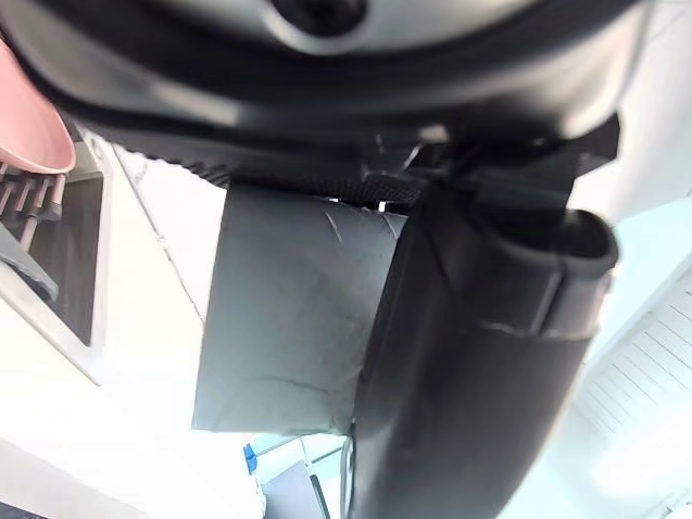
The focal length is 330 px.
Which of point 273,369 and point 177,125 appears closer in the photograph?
point 177,125

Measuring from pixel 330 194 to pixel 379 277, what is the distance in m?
0.02

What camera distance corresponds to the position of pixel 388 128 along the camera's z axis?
51mm

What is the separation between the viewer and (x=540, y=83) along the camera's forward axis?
4.4cm

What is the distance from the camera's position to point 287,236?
0.08 m

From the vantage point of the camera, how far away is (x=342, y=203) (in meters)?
0.09

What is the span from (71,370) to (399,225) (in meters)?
0.30

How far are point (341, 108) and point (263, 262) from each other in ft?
0.14

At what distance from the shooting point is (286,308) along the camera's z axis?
3.22 inches

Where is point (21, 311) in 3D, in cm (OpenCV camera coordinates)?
(-21.6, 3.5, 22.8)

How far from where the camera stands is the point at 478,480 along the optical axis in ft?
0.19

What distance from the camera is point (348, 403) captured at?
0.08m

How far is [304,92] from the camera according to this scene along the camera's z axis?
4.9 cm

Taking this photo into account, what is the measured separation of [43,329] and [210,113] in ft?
0.94

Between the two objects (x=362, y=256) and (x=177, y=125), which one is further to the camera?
(x=362, y=256)

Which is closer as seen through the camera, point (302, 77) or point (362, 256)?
point (302, 77)

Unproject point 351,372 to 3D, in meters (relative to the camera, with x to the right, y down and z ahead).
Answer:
(0.001, 0.028, 0.081)

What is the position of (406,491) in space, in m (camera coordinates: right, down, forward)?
(0.012, 0.045, 0.063)

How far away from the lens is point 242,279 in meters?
0.08
